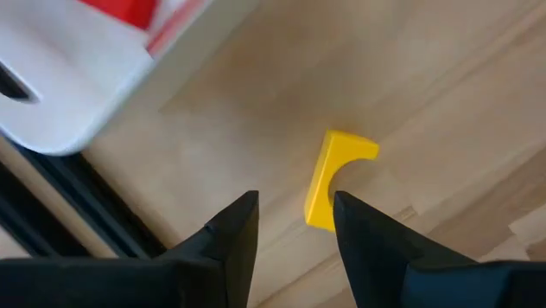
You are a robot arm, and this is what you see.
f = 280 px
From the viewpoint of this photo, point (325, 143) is 7.3 inches away.
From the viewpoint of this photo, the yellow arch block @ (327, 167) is 6.8 inches away.
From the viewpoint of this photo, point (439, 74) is 7.3 inches away.
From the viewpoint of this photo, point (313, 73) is 7.5 inches away.
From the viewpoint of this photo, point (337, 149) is 6.7 inches away.
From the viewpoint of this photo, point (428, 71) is 7.3 inches away.
